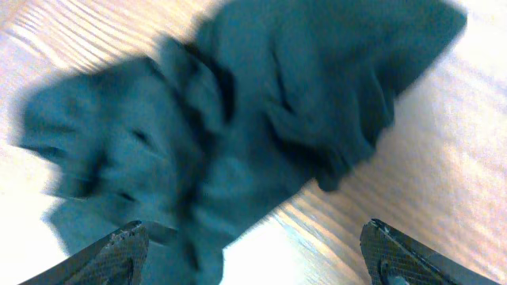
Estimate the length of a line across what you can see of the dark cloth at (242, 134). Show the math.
Real size: about 38.5 cm
Endpoints: (51, 221), (451, 40)
Size in the image = sqrt((451 - 51)^2 + (221 - 40)^2) = 439 px
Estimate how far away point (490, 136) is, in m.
0.224
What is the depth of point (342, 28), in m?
0.224
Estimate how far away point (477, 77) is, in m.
0.237
